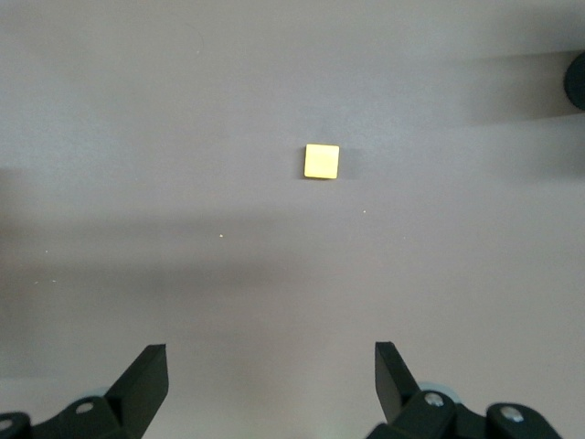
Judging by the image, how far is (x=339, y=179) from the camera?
0.590 meters

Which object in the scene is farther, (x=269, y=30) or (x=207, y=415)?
(x=207, y=415)

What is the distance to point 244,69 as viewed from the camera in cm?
56.7

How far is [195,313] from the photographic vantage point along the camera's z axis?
0.631 m

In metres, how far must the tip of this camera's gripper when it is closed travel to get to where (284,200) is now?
0.444

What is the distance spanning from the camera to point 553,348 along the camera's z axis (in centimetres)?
62.1

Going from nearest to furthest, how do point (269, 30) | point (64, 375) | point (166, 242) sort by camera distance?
point (269, 30), point (166, 242), point (64, 375)

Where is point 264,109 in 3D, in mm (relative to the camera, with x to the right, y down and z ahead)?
(-49, -182, 576)

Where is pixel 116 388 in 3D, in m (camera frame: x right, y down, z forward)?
(-0.059, 0.055, 0.116)

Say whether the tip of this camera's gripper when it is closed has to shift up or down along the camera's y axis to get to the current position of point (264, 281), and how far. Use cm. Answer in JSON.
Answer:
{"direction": "down", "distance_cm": 4.6}

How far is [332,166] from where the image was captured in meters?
0.561

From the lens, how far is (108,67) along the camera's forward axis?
571mm

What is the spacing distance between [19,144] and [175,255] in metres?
0.322

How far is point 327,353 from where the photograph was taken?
2.085 feet

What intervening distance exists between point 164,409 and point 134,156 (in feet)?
1.537

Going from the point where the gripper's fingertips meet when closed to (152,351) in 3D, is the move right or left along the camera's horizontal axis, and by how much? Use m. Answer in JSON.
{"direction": "left", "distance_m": 0.053}

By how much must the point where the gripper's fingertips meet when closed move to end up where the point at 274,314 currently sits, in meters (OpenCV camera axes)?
(-0.025, 0.105, 0.463)

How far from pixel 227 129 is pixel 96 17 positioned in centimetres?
27.0

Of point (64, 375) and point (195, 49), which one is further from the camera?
point (64, 375)

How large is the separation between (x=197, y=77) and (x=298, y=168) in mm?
220

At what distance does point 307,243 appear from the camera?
1.992 ft

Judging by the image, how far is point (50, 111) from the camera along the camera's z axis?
0.584 meters

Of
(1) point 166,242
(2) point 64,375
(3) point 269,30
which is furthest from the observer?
(2) point 64,375

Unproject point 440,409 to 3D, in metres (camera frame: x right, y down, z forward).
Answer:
(0.041, 0.053, 0.100)

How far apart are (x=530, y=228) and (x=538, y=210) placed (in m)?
0.031

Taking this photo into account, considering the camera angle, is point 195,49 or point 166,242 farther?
point 166,242

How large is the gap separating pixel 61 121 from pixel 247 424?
2.074 feet
